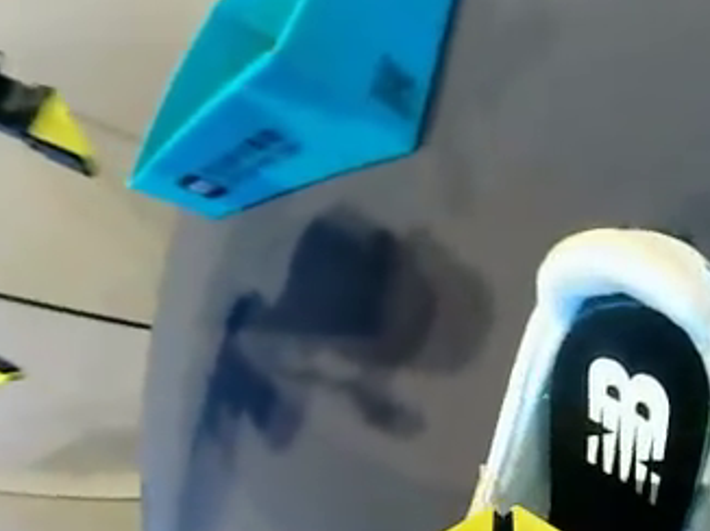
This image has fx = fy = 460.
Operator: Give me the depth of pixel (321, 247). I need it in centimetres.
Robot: 40.7 centimetres
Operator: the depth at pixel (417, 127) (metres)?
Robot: 0.349 metres
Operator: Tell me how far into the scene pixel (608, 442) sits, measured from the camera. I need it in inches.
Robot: 5.2 inches
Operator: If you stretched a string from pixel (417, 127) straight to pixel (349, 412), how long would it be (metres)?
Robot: 0.222 metres
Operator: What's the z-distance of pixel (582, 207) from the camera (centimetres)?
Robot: 23.3 centimetres
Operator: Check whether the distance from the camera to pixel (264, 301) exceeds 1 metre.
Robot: No
